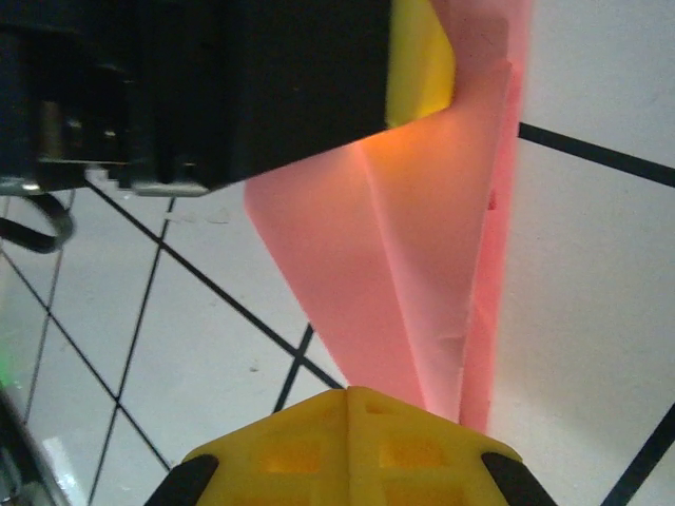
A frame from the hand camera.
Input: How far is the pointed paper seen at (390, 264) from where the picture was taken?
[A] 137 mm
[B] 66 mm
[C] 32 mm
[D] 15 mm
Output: [A]
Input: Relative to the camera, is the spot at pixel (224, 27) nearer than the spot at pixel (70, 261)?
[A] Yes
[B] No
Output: [A]
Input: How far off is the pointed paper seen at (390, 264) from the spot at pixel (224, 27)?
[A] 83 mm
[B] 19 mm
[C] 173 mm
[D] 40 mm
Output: [A]
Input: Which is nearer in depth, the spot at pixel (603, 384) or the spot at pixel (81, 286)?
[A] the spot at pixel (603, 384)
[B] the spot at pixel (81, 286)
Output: [A]
